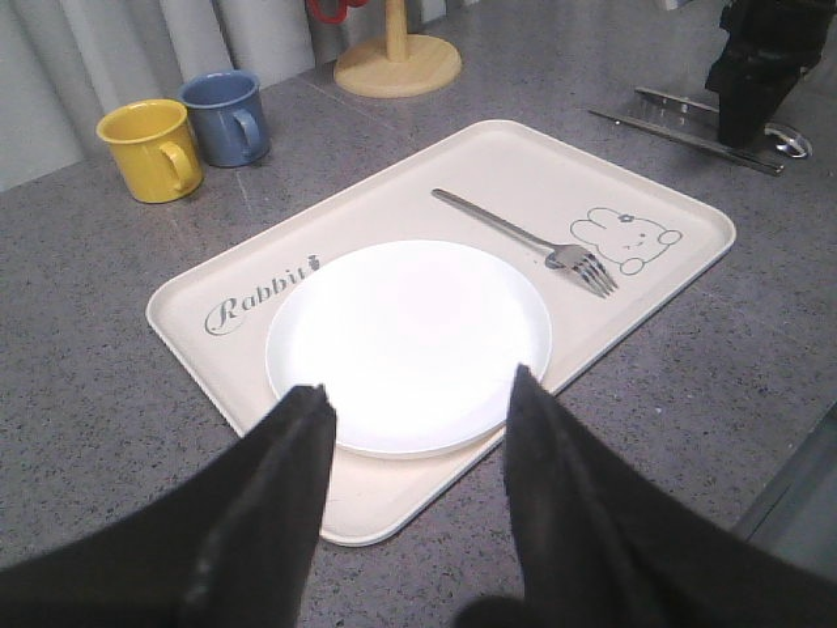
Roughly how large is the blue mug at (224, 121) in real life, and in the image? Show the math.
Real size ≈ 9.2 cm
Edges: (215, 72), (233, 165)
Size in pixels = √((233 - 215)² + (165 - 72)²) = 95 px
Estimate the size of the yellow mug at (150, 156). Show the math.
Real size ≈ 9.2 cm
Edges: (136, 103), (162, 202)
Size in pixels = √((162 - 136)² + (202 - 103)²) = 102 px
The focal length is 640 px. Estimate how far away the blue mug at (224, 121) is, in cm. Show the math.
Distance from the camera = focal length · real size / size in pixels = 640 · 9.2 / 95 = 62.0 cm
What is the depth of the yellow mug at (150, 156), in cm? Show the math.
Distance from the camera = focal length · real size / size in pixels = 640 · 9.2 / 102 = 57.7 cm
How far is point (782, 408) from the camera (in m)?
0.38
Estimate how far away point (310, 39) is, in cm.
76.2
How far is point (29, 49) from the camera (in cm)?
58.4
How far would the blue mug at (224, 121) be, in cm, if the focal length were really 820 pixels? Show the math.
Distance from the camera = focal length · real size / size in pixels = 820 · 9.2 / 95 = 79.4 cm
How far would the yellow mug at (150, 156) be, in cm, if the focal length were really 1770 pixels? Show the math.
Distance from the camera = focal length · real size / size in pixels = 1770 · 9.2 / 102 = 159.6 cm
